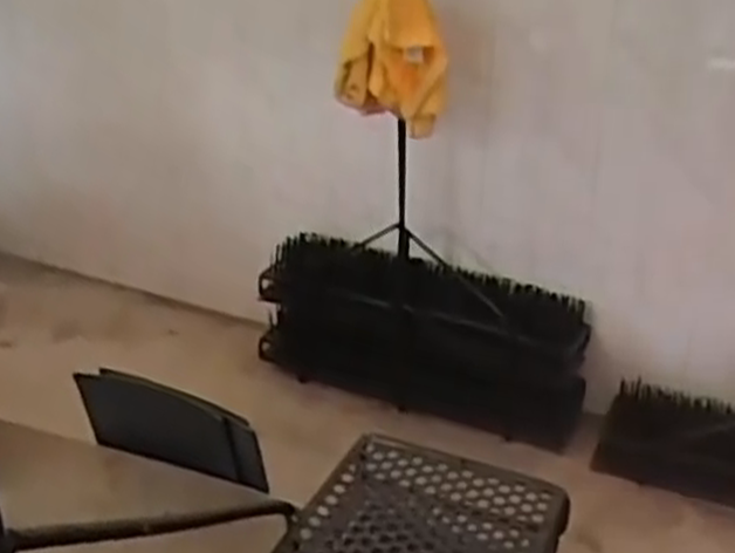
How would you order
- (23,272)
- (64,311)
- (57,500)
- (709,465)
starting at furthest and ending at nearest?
(23,272) > (64,311) > (709,465) > (57,500)

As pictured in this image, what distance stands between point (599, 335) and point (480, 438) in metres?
0.299

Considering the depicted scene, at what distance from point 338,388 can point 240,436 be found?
4.014 ft

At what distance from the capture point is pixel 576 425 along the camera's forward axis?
5.976 feet

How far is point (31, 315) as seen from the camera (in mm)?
1976

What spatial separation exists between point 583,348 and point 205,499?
1.138 m

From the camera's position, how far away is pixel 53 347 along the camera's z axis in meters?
1.929

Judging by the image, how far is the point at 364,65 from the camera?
1.357 m

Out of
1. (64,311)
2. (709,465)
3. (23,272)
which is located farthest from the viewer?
(23,272)

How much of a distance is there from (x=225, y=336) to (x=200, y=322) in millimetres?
119

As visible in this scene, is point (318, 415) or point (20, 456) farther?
point (318, 415)

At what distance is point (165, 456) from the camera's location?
741mm

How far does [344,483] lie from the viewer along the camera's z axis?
0.604m

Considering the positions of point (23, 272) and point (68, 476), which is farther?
point (23, 272)

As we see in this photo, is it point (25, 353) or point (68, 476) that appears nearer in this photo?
point (68, 476)

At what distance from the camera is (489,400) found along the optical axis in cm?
175.4

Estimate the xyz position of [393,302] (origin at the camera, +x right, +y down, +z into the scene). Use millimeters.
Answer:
(48, 48, 1706)

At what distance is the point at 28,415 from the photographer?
176.8cm

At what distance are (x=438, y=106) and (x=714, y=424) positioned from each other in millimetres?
707

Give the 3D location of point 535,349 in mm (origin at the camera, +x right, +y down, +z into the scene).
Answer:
(295, 128, 1642)

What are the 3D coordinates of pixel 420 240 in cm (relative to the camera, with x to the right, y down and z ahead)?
(9.8, -6.6, 171.9)

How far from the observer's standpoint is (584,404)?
70.66 inches

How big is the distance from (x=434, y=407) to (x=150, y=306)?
692 millimetres
